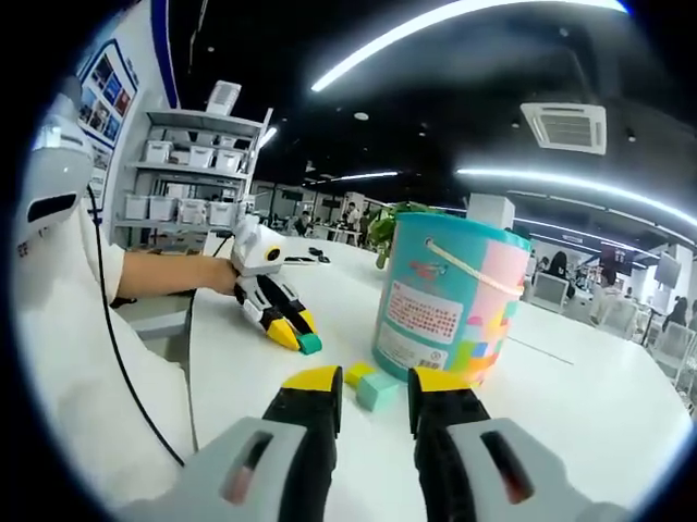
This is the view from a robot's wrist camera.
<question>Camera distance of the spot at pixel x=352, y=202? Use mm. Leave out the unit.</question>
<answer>6045</answer>
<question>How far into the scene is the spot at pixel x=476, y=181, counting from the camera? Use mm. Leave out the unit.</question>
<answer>4481</answer>
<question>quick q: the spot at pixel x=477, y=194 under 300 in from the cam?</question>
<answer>yes</answer>
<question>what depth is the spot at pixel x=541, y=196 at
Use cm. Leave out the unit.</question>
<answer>384.5</answer>
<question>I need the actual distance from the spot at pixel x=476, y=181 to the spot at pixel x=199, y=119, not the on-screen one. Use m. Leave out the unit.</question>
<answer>5.165</answer>
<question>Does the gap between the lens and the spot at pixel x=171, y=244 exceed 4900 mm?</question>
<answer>no</answer>
